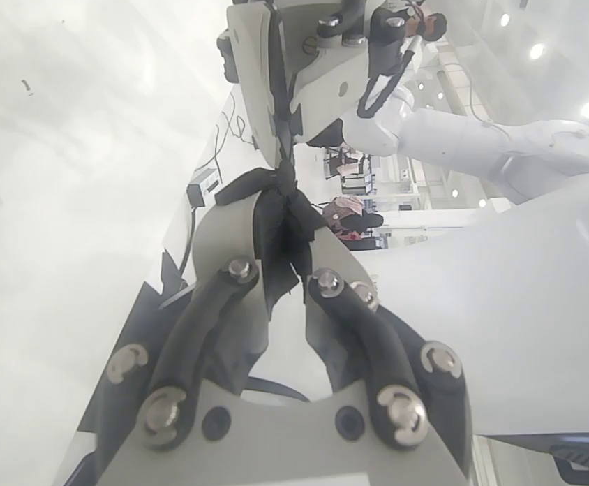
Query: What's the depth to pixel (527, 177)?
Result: ~17.3 inches.
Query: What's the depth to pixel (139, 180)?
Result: ~13.8 inches.
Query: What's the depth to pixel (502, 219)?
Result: ~15.2 inches.
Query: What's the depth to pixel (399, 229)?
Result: ~180.6 inches.
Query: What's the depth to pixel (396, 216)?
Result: ~185.2 inches.
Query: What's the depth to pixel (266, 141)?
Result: ~4.6 inches.
